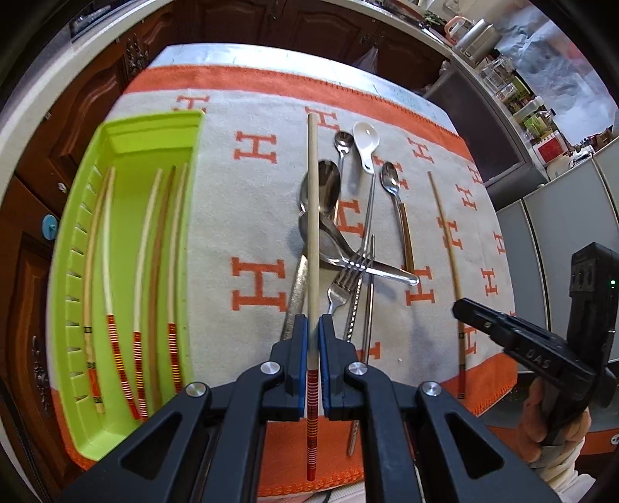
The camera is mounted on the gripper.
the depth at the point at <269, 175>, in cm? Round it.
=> 23 centimetres
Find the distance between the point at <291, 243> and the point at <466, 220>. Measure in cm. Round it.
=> 29 centimetres
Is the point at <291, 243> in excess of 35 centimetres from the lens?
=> No
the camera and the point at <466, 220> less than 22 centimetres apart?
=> No
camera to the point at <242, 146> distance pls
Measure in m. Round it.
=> 0.23 metres
